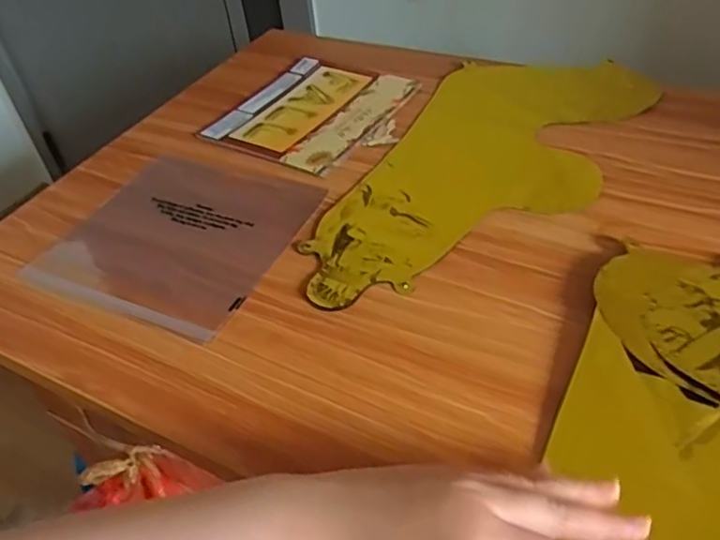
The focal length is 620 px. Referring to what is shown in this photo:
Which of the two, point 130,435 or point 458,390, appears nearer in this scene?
point 458,390

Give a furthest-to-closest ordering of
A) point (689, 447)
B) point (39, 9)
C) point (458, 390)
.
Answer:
point (39, 9)
point (458, 390)
point (689, 447)

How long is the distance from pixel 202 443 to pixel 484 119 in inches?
16.04

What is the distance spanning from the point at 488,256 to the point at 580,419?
154 mm

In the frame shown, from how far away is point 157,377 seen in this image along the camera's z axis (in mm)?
428

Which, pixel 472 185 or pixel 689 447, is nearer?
pixel 689 447

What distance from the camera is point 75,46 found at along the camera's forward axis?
1448mm

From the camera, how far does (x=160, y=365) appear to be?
43.3 centimetres

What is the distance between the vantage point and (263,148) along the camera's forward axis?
61.3 cm

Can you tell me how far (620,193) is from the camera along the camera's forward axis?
52.4cm

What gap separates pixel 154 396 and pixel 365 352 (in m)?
0.146

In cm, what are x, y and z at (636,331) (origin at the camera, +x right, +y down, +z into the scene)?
(18.2, 4.1, 41.1)

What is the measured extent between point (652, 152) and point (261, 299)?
371mm

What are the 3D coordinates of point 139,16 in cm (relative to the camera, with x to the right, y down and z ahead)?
(-52.0, -59.7, 146.7)

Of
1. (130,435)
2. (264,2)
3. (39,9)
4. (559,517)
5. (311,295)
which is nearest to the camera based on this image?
(559,517)

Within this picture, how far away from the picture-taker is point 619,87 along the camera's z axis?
2.091 ft

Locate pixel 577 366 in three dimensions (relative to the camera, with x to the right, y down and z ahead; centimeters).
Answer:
(13.9, 6.1, 39.7)

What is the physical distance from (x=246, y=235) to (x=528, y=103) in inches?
12.60

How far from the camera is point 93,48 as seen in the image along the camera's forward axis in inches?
57.81

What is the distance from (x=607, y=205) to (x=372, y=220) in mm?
194

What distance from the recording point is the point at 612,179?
1.758ft

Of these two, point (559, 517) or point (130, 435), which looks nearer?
point (559, 517)

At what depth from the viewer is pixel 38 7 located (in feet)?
4.446
